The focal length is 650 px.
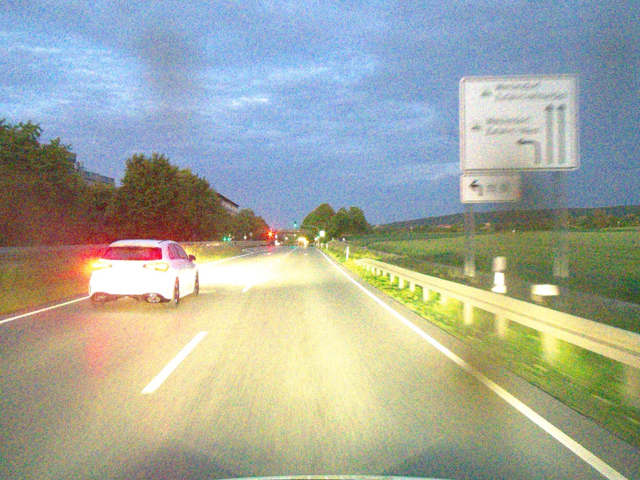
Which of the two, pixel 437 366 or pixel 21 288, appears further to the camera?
pixel 21 288

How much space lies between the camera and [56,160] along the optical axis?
48.4 meters

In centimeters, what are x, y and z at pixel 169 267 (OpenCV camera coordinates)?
(-301, 53, 1281)

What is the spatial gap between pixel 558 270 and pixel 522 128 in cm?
1998

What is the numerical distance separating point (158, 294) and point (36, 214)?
39.6m

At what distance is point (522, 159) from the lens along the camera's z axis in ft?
47.2

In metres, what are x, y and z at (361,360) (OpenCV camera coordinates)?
(0.53, 1.45, 8.17)

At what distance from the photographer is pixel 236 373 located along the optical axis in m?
7.28

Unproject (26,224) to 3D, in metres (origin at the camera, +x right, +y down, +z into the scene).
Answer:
(-24.76, -1.28, 54.04)

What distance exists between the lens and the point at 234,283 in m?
21.1

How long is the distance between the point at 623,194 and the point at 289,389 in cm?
1014

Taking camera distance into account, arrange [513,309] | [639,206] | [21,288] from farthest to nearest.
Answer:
[21,288] > [639,206] > [513,309]

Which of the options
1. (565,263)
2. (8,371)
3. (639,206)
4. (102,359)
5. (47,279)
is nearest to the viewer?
(8,371)

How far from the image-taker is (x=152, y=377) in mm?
7007

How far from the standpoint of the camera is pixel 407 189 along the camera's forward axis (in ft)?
48.4

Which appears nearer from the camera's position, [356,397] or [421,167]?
[356,397]

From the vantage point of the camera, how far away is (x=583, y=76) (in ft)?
44.0

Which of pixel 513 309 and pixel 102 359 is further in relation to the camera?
pixel 513 309

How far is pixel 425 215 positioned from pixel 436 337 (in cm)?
506

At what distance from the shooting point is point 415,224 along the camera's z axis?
1481cm

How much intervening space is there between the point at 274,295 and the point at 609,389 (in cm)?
1121

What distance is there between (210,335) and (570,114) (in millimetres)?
9296

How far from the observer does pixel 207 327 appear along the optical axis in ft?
36.0
